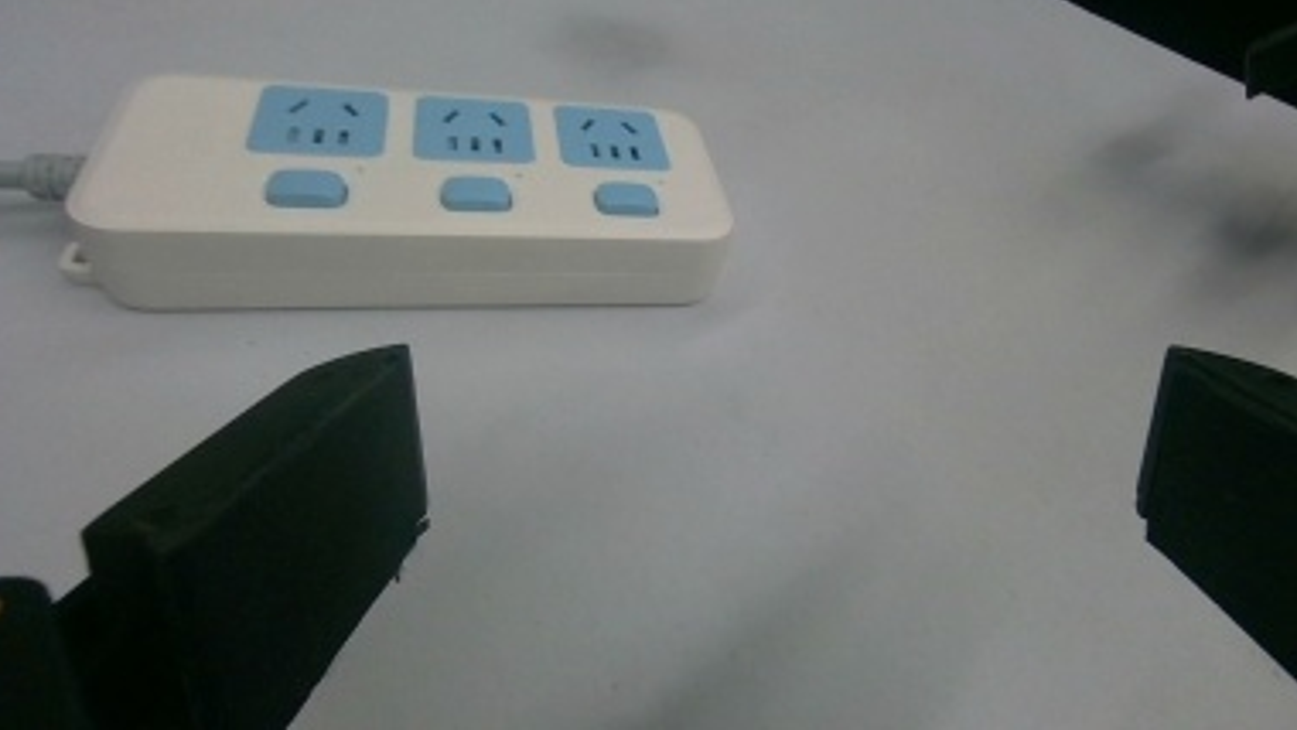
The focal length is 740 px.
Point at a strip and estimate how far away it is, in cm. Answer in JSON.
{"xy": [401, 192], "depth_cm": 19.8}
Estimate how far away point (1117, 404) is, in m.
0.250
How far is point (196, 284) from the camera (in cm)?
18.5
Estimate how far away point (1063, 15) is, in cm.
51.6
